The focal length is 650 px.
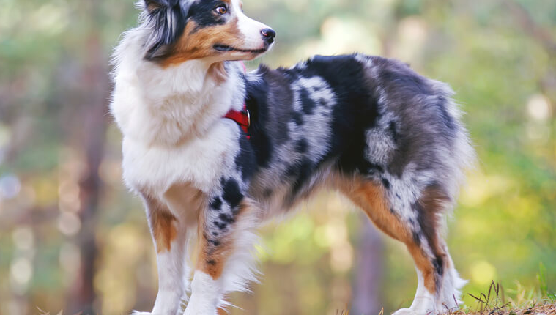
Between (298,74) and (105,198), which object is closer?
(298,74)

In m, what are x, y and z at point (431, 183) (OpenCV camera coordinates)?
(1.12, 0.19, 4.74)

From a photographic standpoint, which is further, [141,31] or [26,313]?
[26,313]

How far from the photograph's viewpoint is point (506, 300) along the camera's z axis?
186 inches

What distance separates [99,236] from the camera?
14.9 metres

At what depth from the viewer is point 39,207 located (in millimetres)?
20170

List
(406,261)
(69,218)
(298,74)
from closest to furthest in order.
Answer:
1. (298,74)
2. (69,218)
3. (406,261)

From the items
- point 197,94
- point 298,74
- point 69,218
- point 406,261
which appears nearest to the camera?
point 197,94

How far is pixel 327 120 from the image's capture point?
4.74m

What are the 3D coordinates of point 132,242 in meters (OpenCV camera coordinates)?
(-5.12, 3.01, 22.90)

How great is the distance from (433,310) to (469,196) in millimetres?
11619

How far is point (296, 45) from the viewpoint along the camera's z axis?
13.3 metres

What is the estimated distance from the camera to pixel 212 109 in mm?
4202

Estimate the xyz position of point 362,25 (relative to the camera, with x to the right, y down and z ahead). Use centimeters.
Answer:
(176, -273, 1334)

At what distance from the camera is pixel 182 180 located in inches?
160

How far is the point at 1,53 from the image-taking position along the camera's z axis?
1383cm

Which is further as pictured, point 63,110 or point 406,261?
point 406,261

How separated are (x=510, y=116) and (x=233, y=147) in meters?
10.9

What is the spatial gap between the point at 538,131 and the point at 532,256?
3.13 meters

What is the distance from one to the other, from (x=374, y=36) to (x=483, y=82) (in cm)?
248

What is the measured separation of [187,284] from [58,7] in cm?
993

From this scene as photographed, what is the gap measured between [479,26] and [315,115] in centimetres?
1164

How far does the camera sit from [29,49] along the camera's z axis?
14118mm
